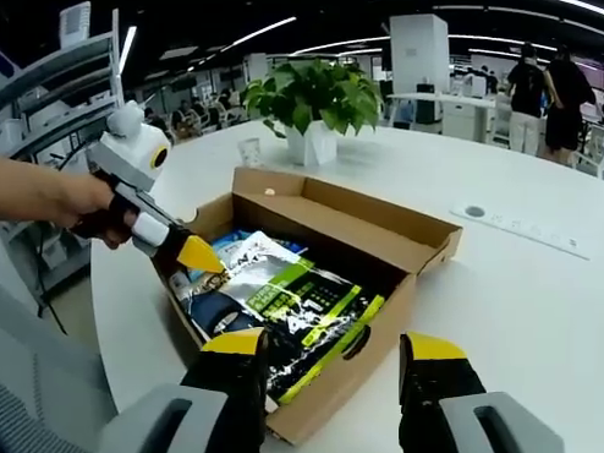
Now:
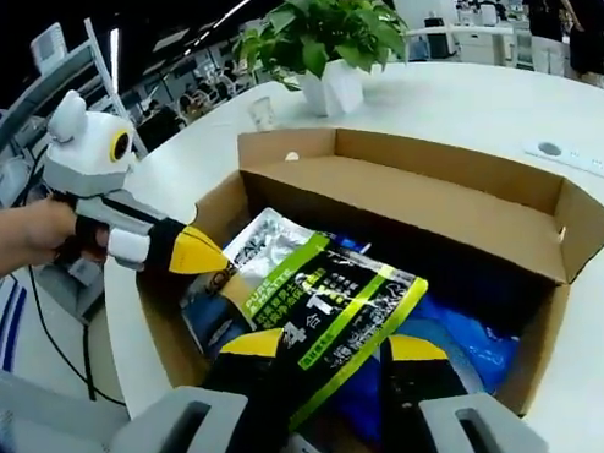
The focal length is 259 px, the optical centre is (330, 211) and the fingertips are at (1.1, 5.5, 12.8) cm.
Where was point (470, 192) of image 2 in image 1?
[392, 234]
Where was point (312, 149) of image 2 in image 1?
[285, 189]
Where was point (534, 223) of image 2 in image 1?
[423, 251]
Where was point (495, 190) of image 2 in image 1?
[410, 234]
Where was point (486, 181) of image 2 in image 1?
[404, 228]
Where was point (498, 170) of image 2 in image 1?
[413, 221]
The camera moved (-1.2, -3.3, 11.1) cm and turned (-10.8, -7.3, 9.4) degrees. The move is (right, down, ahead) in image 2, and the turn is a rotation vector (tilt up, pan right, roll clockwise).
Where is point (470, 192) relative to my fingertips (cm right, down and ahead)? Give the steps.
Same point in image 1: (392, 234)
Lens distortion: too large to triangulate
Estimated depth ~ 22.2 cm
Right of the camera ~ 13.3 cm
Down from the camera ~ -1.8 cm
Offset = (right, down, depth) - fingertips = (13.3, -1.8, 22.2) - (1.1, 5.5, 12.8) = (12.2, -7.3, 9.4) cm
Is that point where the fingertips would close? no
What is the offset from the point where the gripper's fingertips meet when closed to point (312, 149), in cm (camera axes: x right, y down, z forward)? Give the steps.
Same point in image 1: (285, 189)
Lens distortion: small
With the camera's turn undone = (285, 189) rotated by (10.8, 7.3, -9.4) degrees = (310, 144)
Disparity in y = 144 - 149 = -5 px, too small to triangulate
Estimated depth ~ 33.2 cm
Right of the camera ~ -2.4 cm
Down from the camera ~ -8.1 cm
Offset = (right, down, depth) - fingertips = (-2.4, -8.1, 33.2) - (1.1, 5.5, 12.8) = (-3.5, -13.6, 20.4) cm
Is that point where the fingertips would close? no
